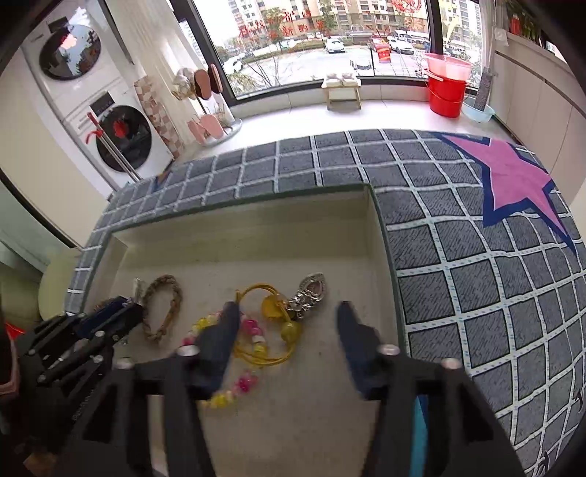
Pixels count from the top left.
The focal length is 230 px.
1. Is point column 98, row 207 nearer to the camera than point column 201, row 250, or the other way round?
Point column 201, row 250
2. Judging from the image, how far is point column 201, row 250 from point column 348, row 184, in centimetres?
Around 13.5 centimetres
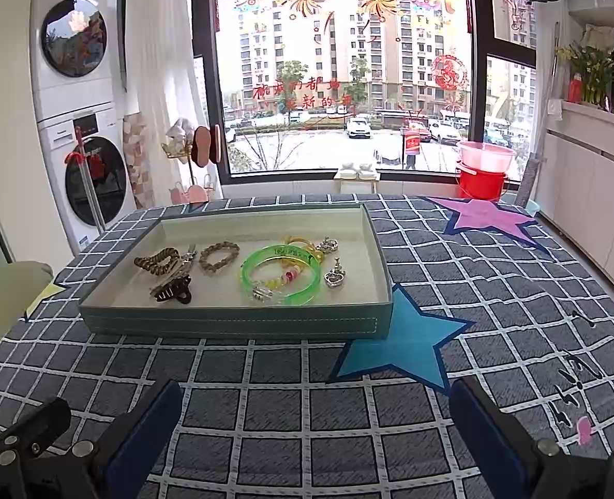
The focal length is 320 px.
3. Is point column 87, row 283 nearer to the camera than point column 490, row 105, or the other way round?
Point column 87, row 283
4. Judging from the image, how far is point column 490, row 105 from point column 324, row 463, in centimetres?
Around 229.7 centimetres
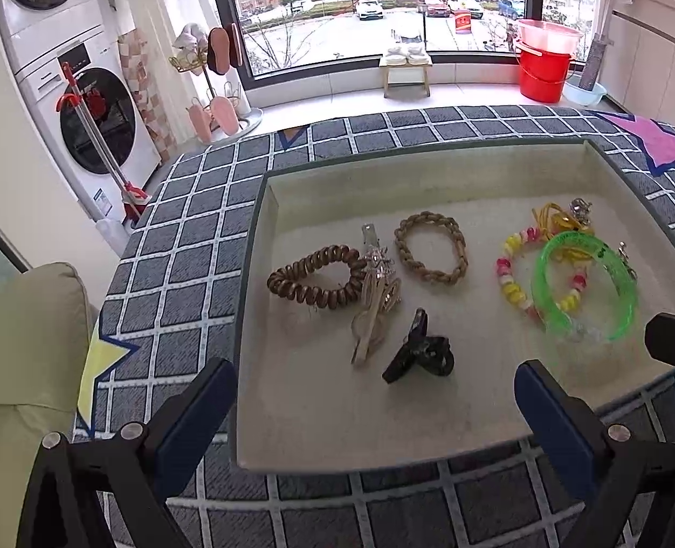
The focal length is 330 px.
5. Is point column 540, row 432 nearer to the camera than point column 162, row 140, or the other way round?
Point column 540, row 432
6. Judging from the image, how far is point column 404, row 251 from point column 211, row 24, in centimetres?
Around 186.6 centimetres
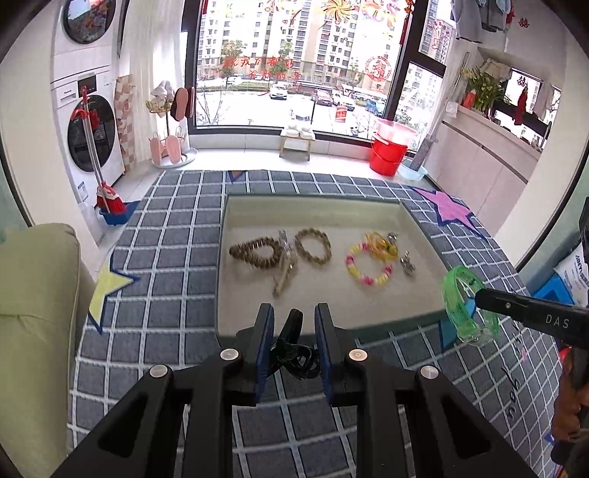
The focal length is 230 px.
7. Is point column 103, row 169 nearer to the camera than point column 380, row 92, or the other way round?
Point column 103, row 169
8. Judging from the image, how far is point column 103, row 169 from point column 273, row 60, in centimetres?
Around 150.6 centimetres
